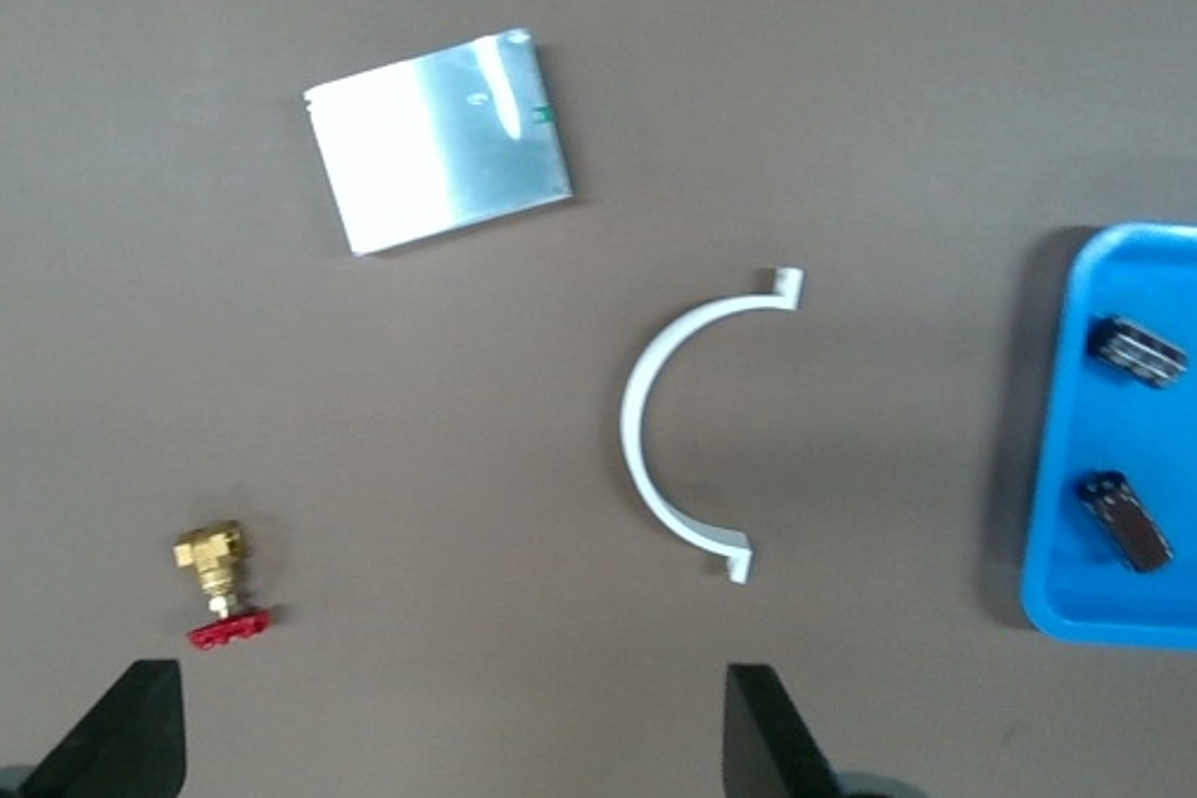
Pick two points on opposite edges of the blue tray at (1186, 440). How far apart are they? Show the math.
True size ≈ 26.2 cm
Opposite edges: (1142, 224), (1142, 642)
Size in the image = 642 - 224 = 418 px
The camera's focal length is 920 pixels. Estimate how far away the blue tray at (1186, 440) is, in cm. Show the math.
Depth = focal length * true size / size in the image = 920 * 26.2 / 418 = 57.7 cm
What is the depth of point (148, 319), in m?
0.584
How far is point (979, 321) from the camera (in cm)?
57.9
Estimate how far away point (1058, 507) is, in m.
0.595
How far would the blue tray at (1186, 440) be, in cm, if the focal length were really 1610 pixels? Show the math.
Depth = focal length * true size / size in the image = 1610 * 26.2 / 418 = 100.9 cm
